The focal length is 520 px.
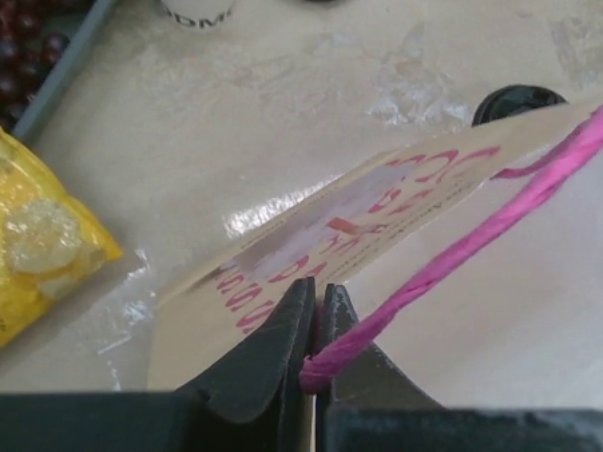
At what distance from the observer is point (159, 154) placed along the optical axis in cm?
45.1

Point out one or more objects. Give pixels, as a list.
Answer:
- pink handle (487,232)

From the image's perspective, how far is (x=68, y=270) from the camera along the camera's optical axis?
1.194 ft

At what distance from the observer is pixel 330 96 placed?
0.482m

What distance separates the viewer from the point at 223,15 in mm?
456

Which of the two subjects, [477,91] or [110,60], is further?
[477,91]

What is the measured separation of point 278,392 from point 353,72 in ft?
1.482

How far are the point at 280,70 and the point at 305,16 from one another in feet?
0.203

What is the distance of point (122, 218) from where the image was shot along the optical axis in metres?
0.439

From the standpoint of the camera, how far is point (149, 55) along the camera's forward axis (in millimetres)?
462

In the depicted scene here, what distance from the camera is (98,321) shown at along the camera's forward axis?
0.425 metres

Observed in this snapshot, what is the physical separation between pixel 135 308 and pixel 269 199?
13.9 cm

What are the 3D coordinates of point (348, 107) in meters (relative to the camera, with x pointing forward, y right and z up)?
(0.483, 0.044, 0.111)

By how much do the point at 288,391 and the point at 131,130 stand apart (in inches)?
16.37

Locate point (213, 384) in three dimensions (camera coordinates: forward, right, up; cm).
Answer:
(7.7, -1.2, -2.3)

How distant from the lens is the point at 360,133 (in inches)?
18.94

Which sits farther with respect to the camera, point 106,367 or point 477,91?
point 477,91

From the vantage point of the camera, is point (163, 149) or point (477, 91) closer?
point (163, 149)
